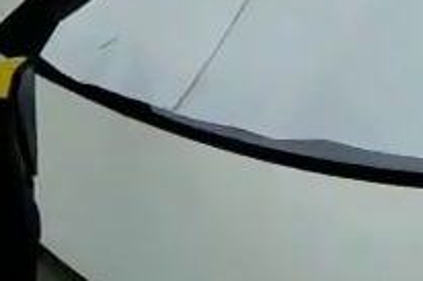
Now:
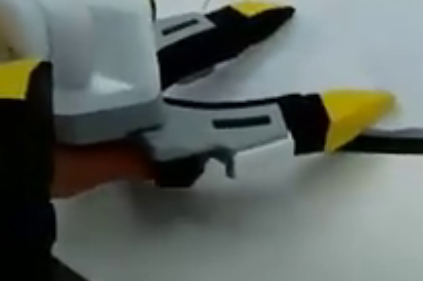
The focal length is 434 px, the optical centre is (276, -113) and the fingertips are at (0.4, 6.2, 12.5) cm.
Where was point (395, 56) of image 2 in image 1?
[413, 99]
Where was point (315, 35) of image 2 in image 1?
[336, 71]
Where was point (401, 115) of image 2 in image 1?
[416, 151]
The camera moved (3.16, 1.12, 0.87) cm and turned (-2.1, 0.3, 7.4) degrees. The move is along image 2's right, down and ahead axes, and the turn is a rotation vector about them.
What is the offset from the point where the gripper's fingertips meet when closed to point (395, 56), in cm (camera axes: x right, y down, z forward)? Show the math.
Same point in image 1: (413, 99)
Lens distortion: too large to triangulate
Estimated depth ≈ 23.9 cm
Right of the camera ≈ 7.1 cm
Down from the camera ≈ 10.1 cm
From the fingertips = (right, down, depth) − fingertips = (7.1, 10.1, 23.9) − (0.4, 6.2, 12.5) = (6.7, 3.9, 11.4) cm
Between the fingers? no
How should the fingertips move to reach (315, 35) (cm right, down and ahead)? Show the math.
Same point in image 1: (336, 71)
Lens distortion: too large to triangulate
Estimated depth ≈ 27.5 cm
Right of the camera ≈ 2.6 cm
Down from the camera ≈ 9.8 cm
From the fingertips = (right, down, depth) − fingertips = (2.6, 9.8, 27.5) − (0.4, 6.2, 12.5) = (2.2, 3.6, 15.0) cm
Between the fingers? no
